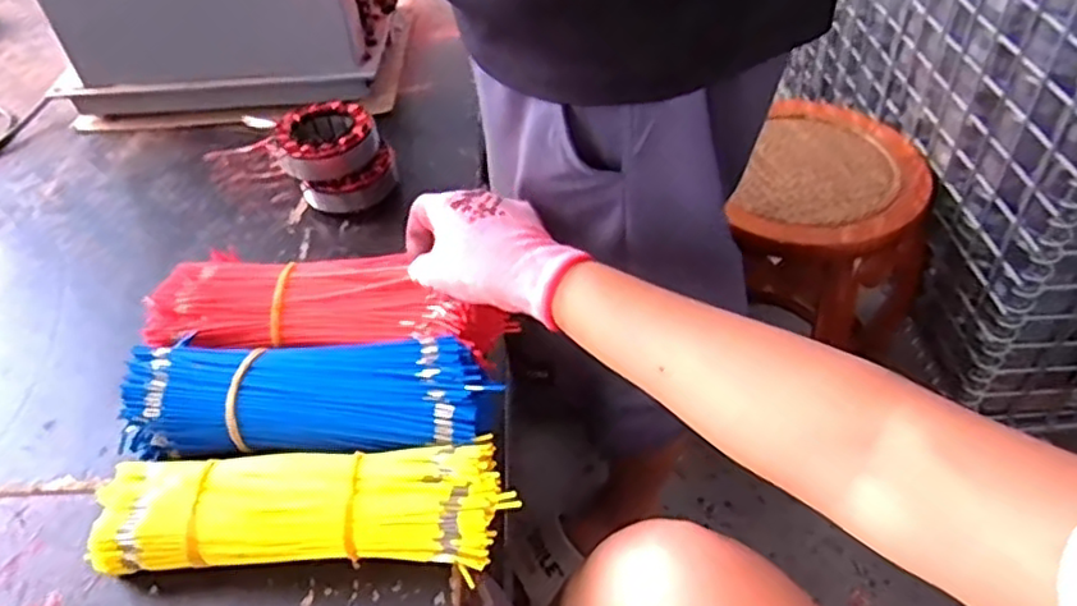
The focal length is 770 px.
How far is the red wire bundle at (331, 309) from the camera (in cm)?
56.9
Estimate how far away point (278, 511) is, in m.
0.449
